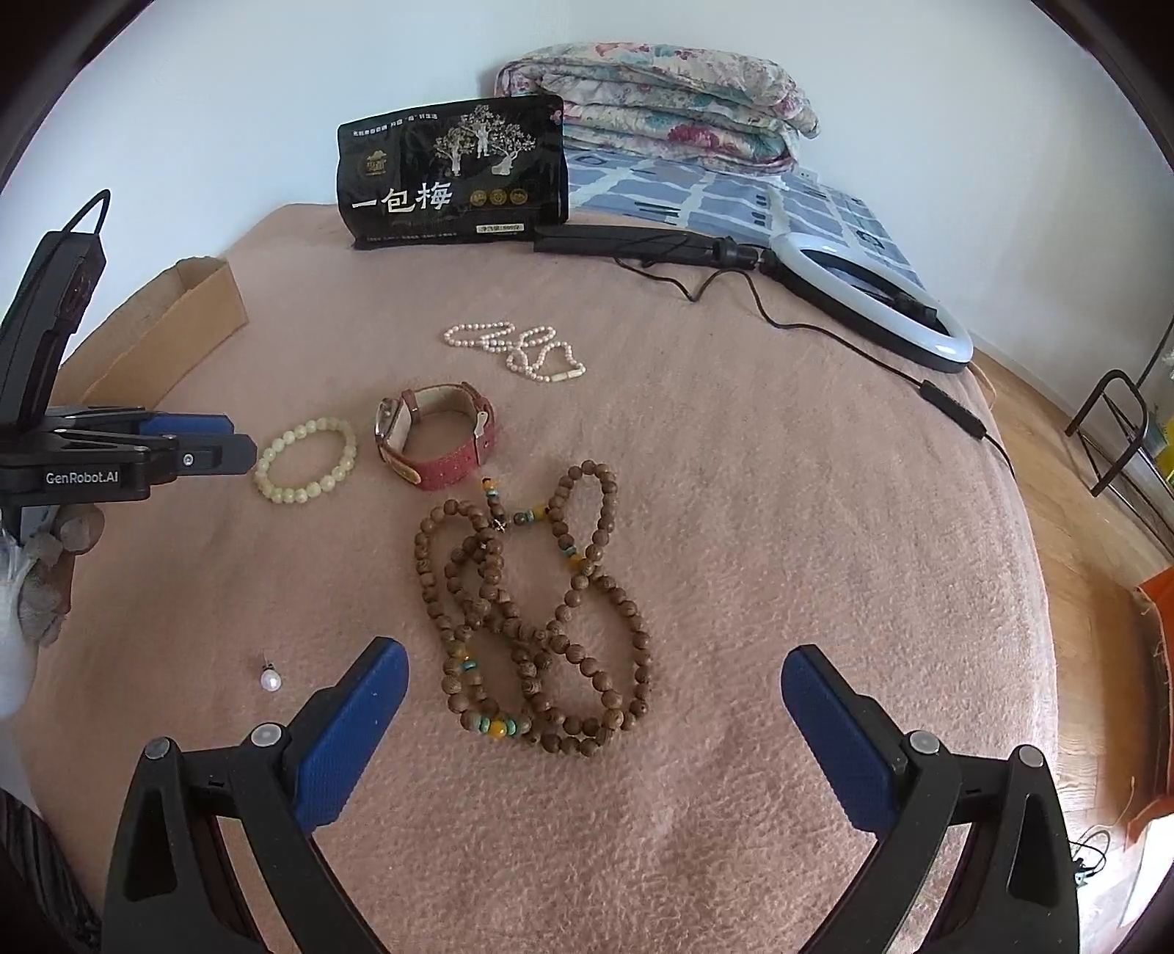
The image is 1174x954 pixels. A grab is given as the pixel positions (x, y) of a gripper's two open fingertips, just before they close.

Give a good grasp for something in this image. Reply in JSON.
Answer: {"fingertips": [[360, 460], [514, 415]]}

